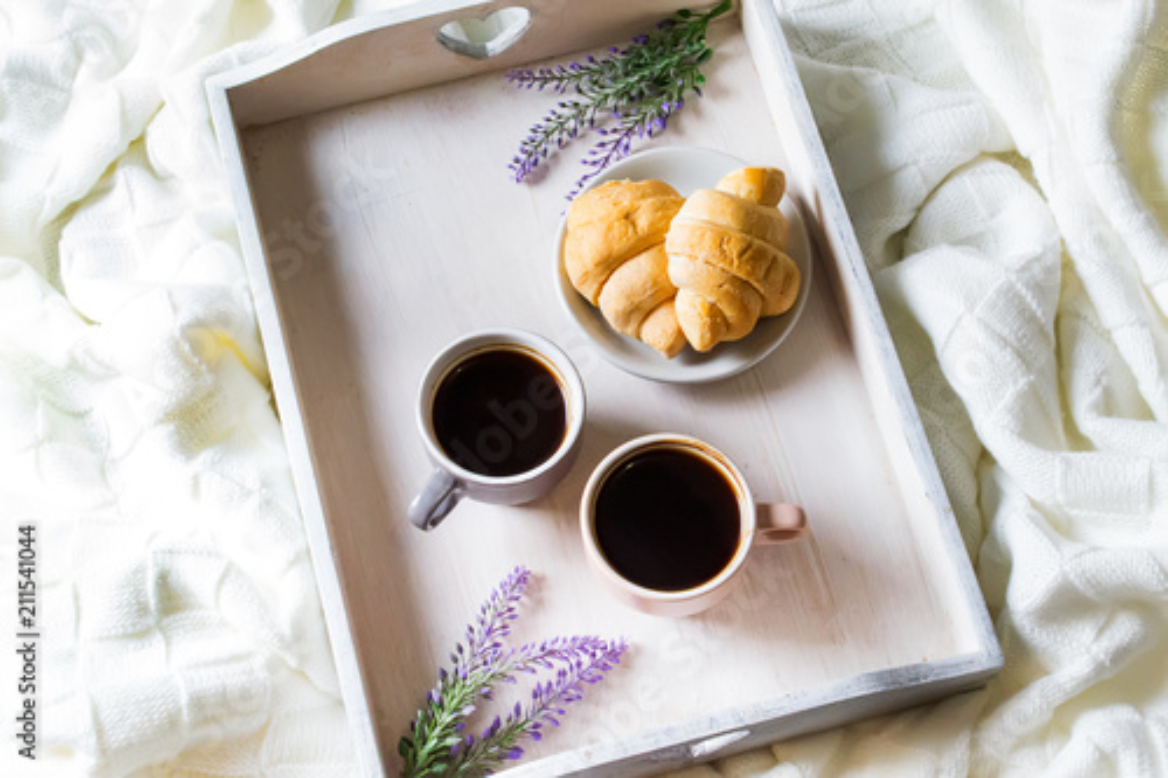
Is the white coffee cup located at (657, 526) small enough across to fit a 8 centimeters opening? No
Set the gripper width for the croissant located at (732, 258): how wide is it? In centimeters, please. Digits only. 8
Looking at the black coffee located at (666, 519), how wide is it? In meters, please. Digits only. 0.08
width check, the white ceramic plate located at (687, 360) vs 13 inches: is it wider No
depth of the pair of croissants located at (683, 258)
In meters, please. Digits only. 1.13
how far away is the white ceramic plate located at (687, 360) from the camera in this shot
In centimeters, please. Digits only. 118
